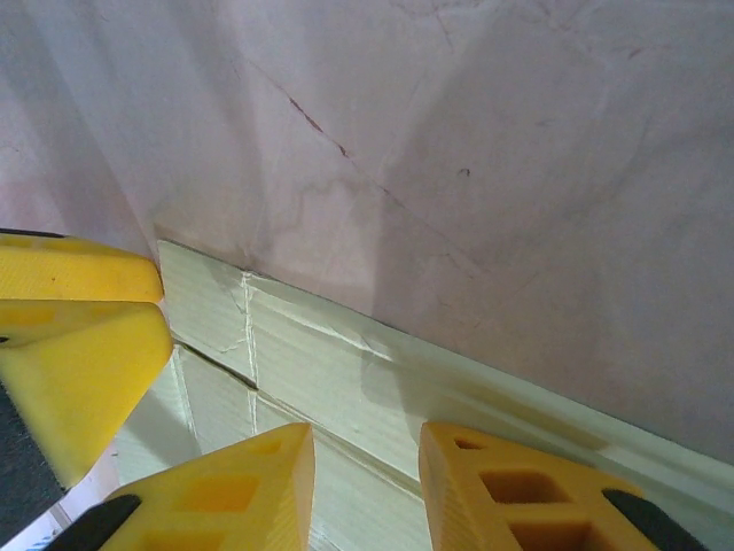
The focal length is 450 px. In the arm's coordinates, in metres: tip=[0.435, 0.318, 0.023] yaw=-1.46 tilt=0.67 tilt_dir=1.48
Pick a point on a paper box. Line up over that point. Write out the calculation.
Paper box: at (344, 373)
Going straight down, the gripper lands at: (391, 427)
Offset right in the image ≈ -0.012 m
Offset up in the image ≈ 0.008 m
Image right, in the arm's axes = (cos(yaw), sin(yaw)) = (cos(-1.46), sin(-1.46)) = (0.111, -0.994)
Image up, in the arm's axes = (-sin(yaw), cos(yaw)) = (0.994, 0.111)
Move = offset right × image right + offset up × image up = -0.012 × (0.111, -0.994) + 0.008 × (0.994, 0.111) = (0.007, 0.013) m
Goal = tip + move = (0.435, 0.318) + (0.007, 0.013) = (0.442, 0.331) m
Length of the move = √(0.007² + 0.013²) = 0.015 m
Lined up to begin with (within 0.02 m)? 0.015 < 0.02, so yes
